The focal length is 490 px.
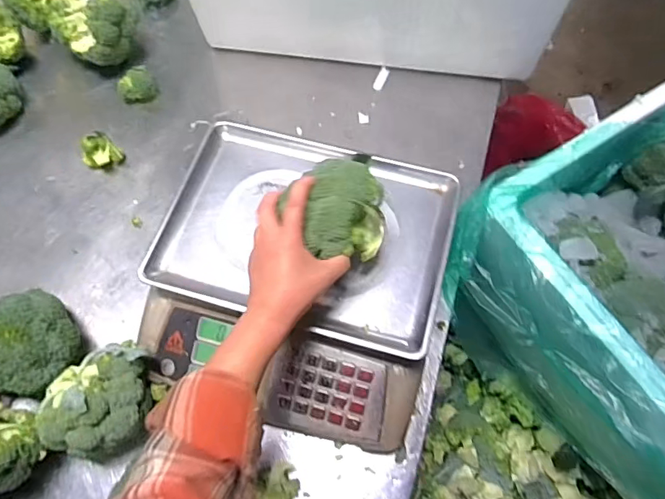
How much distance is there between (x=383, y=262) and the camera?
1.902 ft

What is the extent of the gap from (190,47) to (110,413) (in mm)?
640

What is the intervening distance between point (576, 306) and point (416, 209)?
0.228 meters

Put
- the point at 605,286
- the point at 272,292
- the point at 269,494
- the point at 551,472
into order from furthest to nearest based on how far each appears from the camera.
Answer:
the point at 551,472, the point at 605,286, the point at 269,494, the point at 272,292

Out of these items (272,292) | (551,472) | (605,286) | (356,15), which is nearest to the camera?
(272,292)

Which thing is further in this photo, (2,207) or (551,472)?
(551,472)

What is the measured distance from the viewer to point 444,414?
2.845 ft

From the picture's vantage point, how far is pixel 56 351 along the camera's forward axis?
1.917 feet

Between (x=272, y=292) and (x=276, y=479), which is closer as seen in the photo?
(x=272, y=292)

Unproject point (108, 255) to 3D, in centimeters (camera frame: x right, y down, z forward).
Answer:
(-32.3, 0.8, 70.1)

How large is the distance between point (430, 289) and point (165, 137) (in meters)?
0.502

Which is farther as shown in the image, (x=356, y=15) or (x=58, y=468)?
(x=356, y=15)

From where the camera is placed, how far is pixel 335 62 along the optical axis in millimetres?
848

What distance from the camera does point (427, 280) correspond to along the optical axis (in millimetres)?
561

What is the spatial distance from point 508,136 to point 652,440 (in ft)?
3.162

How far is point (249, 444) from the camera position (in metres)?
0.403

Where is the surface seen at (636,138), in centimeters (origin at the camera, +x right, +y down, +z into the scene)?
(45.9, -16.8, 73.5)

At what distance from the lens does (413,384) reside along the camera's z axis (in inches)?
21.73

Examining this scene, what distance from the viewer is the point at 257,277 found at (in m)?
0.475

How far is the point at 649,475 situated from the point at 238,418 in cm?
49.6

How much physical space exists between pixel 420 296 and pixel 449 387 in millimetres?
426

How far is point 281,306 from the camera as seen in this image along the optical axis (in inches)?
17.60

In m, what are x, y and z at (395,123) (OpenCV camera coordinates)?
(0.102, -0.203, 0.784)
